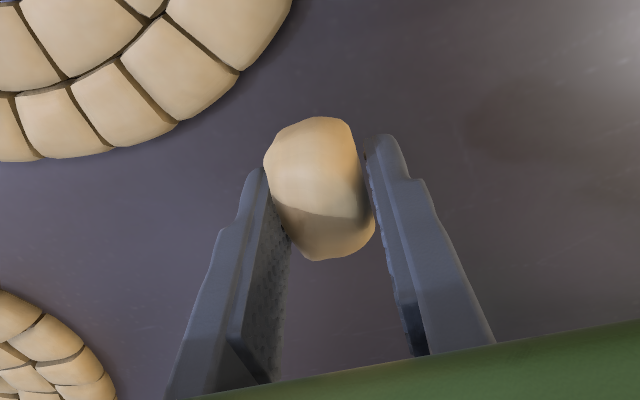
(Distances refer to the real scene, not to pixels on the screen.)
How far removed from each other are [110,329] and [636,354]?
0.395 meters

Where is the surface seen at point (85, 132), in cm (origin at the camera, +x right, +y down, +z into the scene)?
(-13.3, -3.8, 21.2)

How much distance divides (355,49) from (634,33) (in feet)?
0.487

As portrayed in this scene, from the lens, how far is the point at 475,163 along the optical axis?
0.803 ft

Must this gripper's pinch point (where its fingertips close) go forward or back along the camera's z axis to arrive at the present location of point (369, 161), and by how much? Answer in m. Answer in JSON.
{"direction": "back", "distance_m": 0.033}

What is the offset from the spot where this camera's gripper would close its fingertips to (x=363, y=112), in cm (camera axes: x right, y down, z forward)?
(2.4, -3.7, 8.0)

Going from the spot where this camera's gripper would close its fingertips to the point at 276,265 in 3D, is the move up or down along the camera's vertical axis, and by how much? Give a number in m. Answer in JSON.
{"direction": "down", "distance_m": 0.034}

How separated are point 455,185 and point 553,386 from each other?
22.8cm

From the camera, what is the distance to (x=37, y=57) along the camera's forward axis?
0.193m

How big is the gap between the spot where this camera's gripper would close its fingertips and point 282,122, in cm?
9.3

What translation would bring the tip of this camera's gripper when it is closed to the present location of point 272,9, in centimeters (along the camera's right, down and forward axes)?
(-2.5, -7.6, 3.5)

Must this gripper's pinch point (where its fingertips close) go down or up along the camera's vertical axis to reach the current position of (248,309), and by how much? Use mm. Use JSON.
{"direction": "down", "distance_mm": 39}

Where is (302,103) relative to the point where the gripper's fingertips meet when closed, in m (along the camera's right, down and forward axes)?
(-0.013, -0.042, 0.077)

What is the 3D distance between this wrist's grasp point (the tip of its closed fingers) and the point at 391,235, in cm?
6.8

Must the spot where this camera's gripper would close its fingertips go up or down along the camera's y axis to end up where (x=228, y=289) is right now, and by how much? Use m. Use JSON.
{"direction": "down", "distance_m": 0.036}

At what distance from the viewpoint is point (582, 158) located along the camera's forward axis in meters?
0.242

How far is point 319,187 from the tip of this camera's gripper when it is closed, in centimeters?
4.0

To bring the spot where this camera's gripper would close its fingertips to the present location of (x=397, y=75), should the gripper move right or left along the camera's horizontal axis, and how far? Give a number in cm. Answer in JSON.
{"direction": "right", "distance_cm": 4.2}

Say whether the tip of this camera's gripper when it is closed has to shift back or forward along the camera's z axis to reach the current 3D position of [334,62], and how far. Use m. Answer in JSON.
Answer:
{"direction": "forward", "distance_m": 0.063}

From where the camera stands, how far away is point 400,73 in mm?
212
